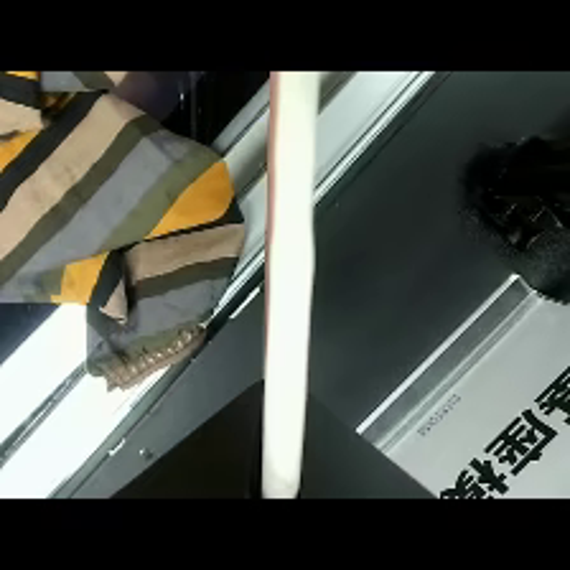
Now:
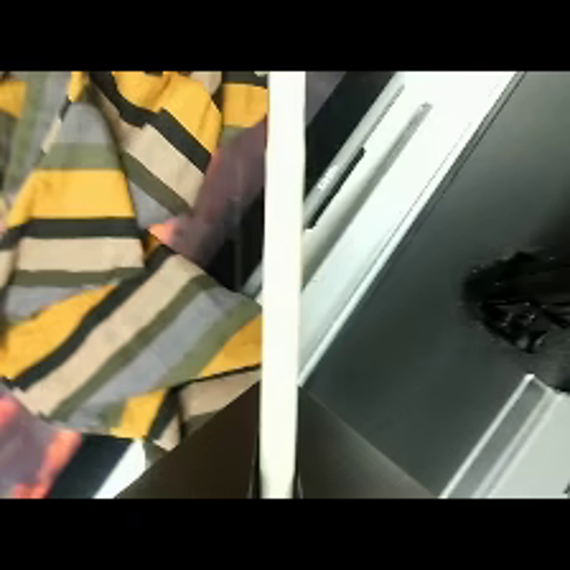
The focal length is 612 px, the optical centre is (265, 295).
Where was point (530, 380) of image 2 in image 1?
[514, 280]
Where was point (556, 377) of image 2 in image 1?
[541, 280]
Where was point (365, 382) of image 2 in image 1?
[342, 263]
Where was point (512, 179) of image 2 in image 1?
out of view
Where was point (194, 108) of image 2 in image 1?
out of view
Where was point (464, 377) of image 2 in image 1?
[448, 269]
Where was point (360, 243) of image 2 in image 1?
[356, 102]
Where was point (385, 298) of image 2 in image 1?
[378, 172]
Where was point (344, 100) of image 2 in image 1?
out of view
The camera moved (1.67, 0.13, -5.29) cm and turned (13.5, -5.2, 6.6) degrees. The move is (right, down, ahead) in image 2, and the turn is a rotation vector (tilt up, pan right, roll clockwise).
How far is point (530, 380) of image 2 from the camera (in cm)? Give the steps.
In image 1: (514, 280)
Lens distortion: small
With the camera's turn undone = (514, 280) rotated by (-13.5, 5.2, -6.6) degrees = (591, 394)
Parallax in x = 591 - 530 = 61 px
Pixels from centre = 591 - 265 = 326 px
Depth = (focal length · move right - pixels from centre · move ahead) / parallax = (612 · 1.67 - 326 · (-5.29)) / 61 = (1022.04 - (-1724.54)) / 61 = 2746.58 / 61 = 45.0 cm
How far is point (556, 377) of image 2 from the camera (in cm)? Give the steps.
In image 1: (541, 280)
Lens distortion: small
With the camera's turn undone = (541, 280) rotated by (-13.5, 5.2, -6.6) degrees = (621, 391)
Parallax in x = 621 - 556 = 65 px
Pixels from centre = 621 - 265 = 356 px
Depth = (focal length · move right - pixels from centre · move ahead) / parallax = (612 · 1.67 - 356 · (-5.29)) / 65 = (1022.04 - (-1883.24)) / 65 = 2905.28 / 65 = 44.7 cm
